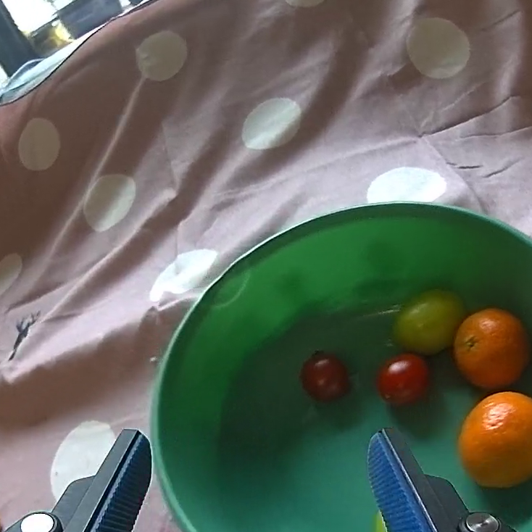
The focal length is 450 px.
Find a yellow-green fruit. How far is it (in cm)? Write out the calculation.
Position in the image: (429, 319)
Opposite edges: (414, 352), (442, 290)
Span in pixels = sqrt((442 - 414)^2 + (352 - 290)^2) = 68 px
True span: about 3.8 cm
Distance from the camera = focal length * true span / span in pixels = 450 * 3.8 / 68 = 25.1 cm
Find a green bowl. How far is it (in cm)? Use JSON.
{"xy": [259, 467], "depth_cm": 23.8}
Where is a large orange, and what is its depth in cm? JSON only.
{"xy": [501, 441], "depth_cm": 16.9}
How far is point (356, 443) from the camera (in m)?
0.234
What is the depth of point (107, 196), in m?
0.466
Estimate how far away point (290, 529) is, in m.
0.212
